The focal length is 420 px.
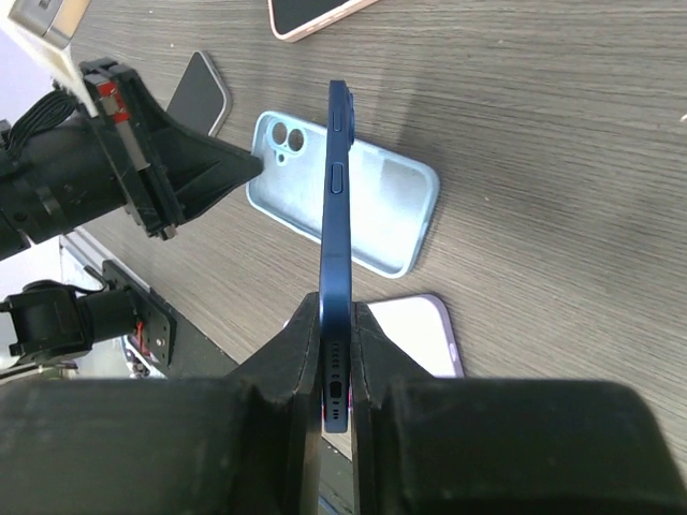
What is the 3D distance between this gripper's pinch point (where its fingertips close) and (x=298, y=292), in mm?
204

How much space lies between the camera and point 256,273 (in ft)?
1.264

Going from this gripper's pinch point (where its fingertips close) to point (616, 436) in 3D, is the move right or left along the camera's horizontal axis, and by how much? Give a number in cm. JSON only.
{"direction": "right", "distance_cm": 2.3}

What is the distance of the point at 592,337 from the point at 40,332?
0.516 m

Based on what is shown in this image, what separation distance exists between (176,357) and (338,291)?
0.476 metres

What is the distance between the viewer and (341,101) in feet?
0.567

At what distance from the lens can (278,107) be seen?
33.4 cm

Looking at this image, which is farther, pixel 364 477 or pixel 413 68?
pixel 413 68

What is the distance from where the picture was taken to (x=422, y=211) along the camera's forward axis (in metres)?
0.257

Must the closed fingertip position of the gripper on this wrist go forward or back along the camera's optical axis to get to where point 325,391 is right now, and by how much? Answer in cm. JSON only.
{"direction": "back", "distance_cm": 4.0}

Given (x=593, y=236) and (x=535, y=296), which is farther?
(x=535, y=296)

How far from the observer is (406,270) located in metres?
0.271

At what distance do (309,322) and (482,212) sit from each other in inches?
6.20

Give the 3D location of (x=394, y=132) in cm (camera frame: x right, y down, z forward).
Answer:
(3.2, -8.0, 26.8)

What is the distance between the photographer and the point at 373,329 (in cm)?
10.8

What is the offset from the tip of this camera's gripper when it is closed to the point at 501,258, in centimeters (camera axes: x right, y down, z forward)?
(9.0, -1.7, 8.5)

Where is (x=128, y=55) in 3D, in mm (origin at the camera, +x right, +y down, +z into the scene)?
(-253, -235, 485)

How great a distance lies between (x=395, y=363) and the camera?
0.086 meters

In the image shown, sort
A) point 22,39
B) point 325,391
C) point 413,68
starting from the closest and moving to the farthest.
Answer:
point 325,391 < point 22,39 < point 413,68

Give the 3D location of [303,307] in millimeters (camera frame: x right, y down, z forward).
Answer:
(-13, 15, 129)

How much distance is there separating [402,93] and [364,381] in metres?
0.225

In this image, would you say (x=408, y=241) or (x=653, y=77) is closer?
(x=653, y=77)

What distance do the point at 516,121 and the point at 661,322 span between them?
0.118 metres

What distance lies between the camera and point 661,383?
7.64 inches

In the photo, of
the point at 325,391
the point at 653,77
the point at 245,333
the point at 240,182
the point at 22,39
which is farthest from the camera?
the point at 245,333

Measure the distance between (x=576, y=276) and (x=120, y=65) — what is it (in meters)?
0.270

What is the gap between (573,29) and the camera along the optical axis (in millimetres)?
196
